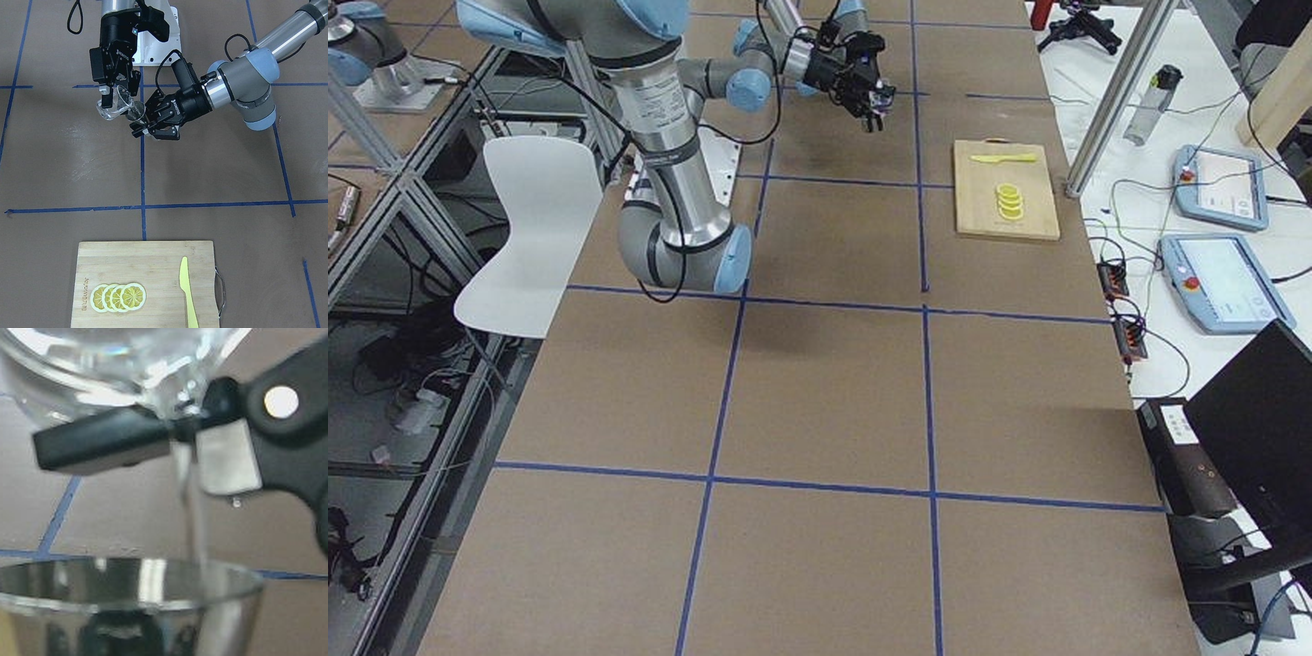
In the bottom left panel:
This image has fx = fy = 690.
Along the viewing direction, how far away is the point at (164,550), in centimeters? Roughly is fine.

Somewhere near 60 centimeters.

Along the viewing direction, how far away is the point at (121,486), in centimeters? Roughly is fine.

Somewhere near 70 centimeters.

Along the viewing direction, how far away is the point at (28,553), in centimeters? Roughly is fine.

Somewhere near 59 centimeters.

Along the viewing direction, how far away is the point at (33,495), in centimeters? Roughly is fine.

Somewhere near 68 centimeters.

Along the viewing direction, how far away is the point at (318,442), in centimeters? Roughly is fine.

Somewhere near 17 centimeters.

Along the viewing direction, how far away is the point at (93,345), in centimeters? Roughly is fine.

Somewhere near 20 centimeters.

